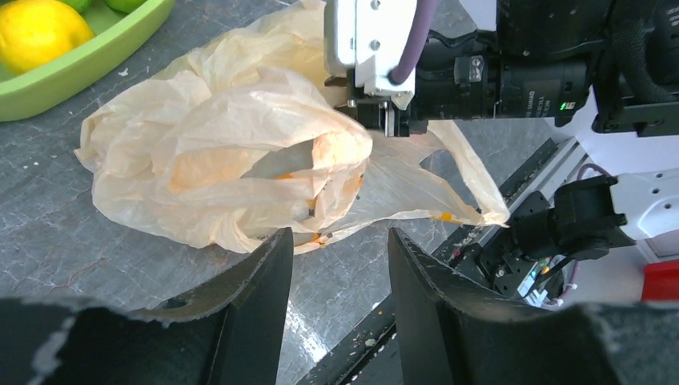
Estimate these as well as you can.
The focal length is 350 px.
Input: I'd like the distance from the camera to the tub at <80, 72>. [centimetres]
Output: 28.1 cm.
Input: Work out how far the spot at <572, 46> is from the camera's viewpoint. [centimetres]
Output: It's 18.7 cm away.
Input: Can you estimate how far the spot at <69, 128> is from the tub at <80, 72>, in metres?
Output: It comes to 0.061 m.
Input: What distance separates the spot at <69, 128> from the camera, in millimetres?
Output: Approximately 311 mm.
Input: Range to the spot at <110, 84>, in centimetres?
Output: 33.9 cm.
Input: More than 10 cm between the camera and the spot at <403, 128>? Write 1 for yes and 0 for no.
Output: 1
